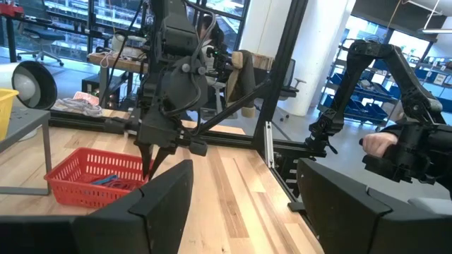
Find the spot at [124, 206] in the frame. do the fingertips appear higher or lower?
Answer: higher
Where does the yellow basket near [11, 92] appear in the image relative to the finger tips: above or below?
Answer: above
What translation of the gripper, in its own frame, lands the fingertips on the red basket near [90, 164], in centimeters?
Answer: left: 28.6 centimeters, down: 16.6 centimeters, forward: 30.5 centimeters
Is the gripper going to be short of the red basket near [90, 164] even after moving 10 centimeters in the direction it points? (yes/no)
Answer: yes
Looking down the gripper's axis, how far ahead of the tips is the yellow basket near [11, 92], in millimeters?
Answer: about 151 millimeters
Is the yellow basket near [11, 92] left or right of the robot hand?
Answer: left
